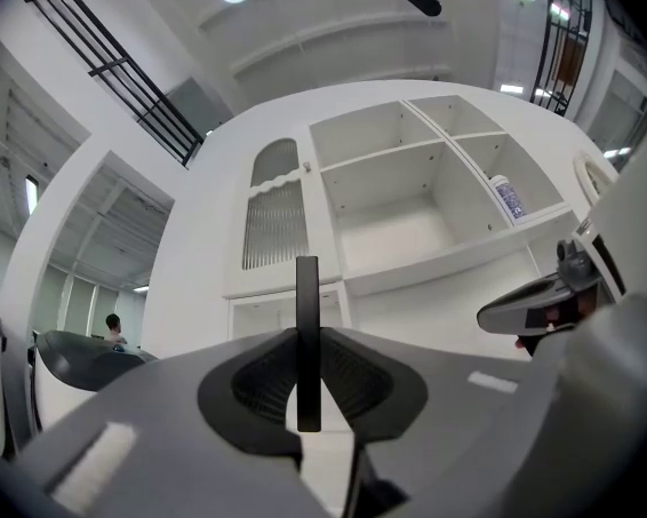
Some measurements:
Measure the straight-line distance from the spot at column 154, row 218 to the spot at column 192, row 312. Answer in mm. A rough figure will do. Just the number.

2108

How far off is the spot at column 154, row 218 from whoever took this picture (mm)? A rough figure will do. Just the number.

1720

What is the distance between the spot at column 218, row 105 and the spot at column 406, row 232, measured point to point (mm)? A rough figure will do. Just the number.

4110

